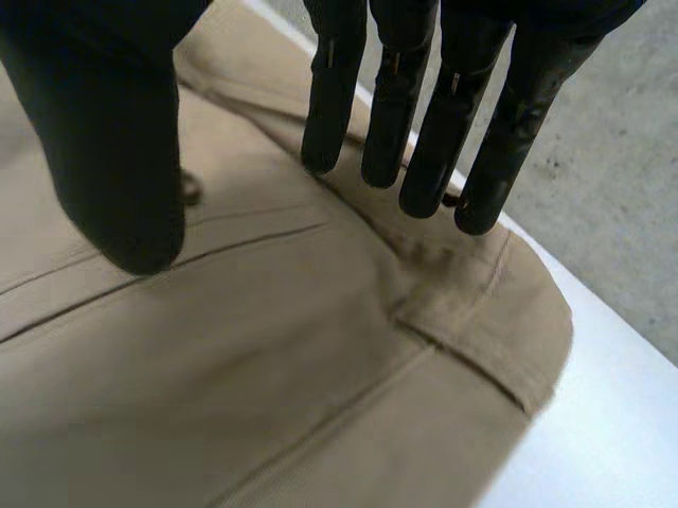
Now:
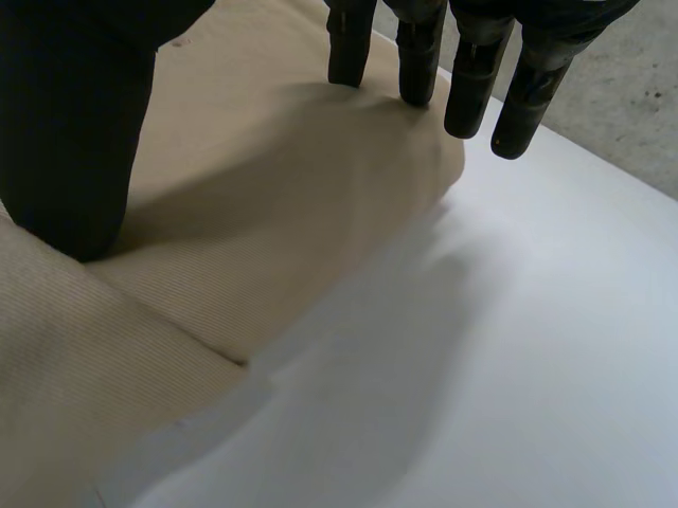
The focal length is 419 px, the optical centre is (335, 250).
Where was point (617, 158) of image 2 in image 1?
[516, 214]
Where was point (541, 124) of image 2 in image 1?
[457, 169]
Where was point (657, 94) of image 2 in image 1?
[556, 164]
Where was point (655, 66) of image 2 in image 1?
[557, 138]
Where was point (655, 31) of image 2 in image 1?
[560, 107]
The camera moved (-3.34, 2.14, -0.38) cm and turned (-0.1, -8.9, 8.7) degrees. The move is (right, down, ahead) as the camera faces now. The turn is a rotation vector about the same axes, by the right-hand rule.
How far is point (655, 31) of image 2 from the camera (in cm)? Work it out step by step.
Match in image 1: (560, 107)
Lens distortion: small
Without the rotation = (560, 107) rotated by (0.1, 8.9, -8.7) degrees = (624, 51)
Disparity in x = 624 - 655 = -31 px
Pixels from centre = 624 - 335 = 289 px
Depth = (focal length * move right - pixels from centre * move ahead) / disparity = (419 * (-3.34) - 289 * (-0.38)) / (-31) = (-1399.46 - (-109.82)) / (-31) = -1289.64 / (-31) = 41.6 cm
